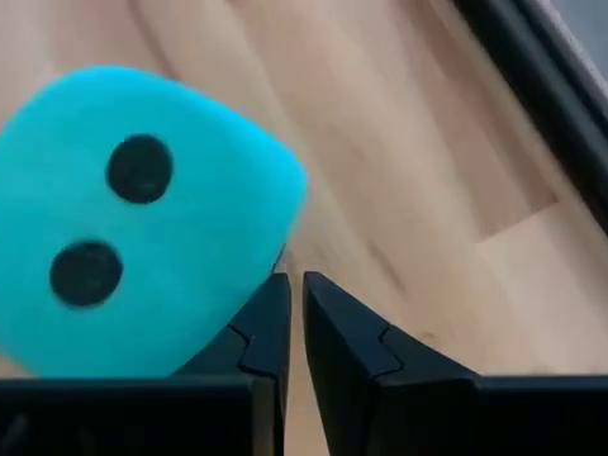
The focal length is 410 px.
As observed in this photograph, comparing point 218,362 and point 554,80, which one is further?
point 554,80

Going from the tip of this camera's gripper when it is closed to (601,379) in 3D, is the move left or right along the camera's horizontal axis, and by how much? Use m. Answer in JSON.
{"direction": "right", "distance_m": 0.026}

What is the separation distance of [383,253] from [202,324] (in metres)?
0.104

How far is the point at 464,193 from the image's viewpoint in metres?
0.189

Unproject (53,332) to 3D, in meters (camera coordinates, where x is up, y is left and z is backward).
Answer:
(-0.025, 0.059, -0.092)

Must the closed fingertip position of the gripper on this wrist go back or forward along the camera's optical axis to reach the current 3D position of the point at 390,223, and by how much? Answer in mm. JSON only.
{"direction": "forward", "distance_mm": 74}

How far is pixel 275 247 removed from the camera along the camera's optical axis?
10.0 centimetres

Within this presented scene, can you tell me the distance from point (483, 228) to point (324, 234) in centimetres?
6.9

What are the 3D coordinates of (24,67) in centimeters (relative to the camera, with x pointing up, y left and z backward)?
(7.6, 13.2, -18.2)

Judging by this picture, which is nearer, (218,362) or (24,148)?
(218,362)

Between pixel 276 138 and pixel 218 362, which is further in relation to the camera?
pixel 276 138

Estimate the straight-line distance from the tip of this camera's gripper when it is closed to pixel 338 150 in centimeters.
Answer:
9.5

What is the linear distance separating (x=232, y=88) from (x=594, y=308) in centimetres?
18.3

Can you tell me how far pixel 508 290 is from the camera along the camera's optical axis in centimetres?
18.3

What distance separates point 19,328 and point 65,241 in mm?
23

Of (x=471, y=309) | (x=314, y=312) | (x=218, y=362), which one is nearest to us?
(x=218, y=362)

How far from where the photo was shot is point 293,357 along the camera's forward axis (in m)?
0.170

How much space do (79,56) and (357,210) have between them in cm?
14.9

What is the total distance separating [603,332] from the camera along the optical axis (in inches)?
7.19

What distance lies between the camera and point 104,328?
9.3 cm

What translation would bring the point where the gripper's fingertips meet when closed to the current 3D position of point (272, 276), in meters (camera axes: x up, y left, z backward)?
(0.006, 0.007, 0.010)

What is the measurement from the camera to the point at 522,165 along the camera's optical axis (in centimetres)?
19.3

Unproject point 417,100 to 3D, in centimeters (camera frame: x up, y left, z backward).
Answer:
(5.8, -5.1, -19.5)

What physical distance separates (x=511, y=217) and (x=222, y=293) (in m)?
0.144

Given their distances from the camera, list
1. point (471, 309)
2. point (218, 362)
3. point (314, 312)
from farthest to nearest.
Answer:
point (471, 309)
point (314, 312)
point (218, 362)

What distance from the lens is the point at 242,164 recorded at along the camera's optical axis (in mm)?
101

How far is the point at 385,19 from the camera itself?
0.659 ft
